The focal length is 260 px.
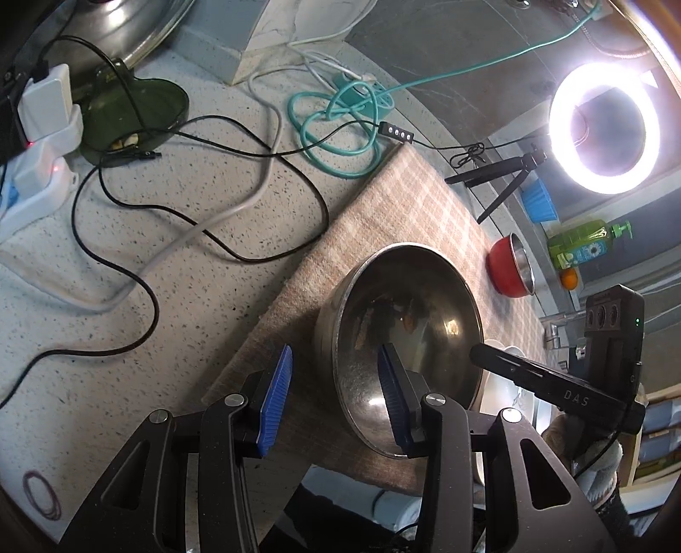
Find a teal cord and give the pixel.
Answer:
(376, 122)

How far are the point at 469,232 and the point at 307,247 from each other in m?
0.277

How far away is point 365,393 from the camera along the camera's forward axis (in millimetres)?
183

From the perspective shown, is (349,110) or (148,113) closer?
(148,113)

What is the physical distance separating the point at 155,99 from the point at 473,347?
401mm

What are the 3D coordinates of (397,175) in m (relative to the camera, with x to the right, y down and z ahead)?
(0.077, -0.135, 0.301)

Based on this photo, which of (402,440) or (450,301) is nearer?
(402,440)

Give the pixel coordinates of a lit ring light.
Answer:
[605,128]

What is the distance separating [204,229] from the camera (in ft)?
0.592

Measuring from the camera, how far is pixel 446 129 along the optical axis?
0.445 m

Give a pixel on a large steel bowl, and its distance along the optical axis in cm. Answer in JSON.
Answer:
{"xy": [409, 323], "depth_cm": 20.9}

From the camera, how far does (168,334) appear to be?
164 millimetres

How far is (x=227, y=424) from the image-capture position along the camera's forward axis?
0.064 m

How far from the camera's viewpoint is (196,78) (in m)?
0.225

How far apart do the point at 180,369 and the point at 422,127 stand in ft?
1.881

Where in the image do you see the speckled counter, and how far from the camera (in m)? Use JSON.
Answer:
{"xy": [170, 255], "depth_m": 0.178}

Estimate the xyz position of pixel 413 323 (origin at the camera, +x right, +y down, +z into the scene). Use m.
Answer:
(0.064, 0.033, 0.209)

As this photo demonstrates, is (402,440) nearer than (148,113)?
Yes

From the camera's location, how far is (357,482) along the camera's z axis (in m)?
0.203

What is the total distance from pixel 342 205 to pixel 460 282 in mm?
157

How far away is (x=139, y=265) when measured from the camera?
162 millimetres

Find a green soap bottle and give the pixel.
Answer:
(583, 243)
